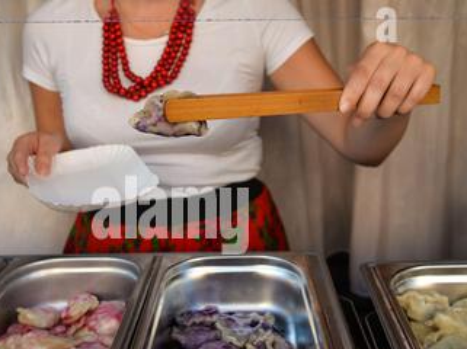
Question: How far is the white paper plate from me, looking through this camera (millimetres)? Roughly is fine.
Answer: 979 mm

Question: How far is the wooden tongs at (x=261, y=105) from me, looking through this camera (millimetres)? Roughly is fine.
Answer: 801 mm

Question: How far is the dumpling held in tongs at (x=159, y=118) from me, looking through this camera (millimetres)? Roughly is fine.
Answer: 867 mm

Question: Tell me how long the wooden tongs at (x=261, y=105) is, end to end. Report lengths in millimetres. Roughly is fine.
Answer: 241 mm

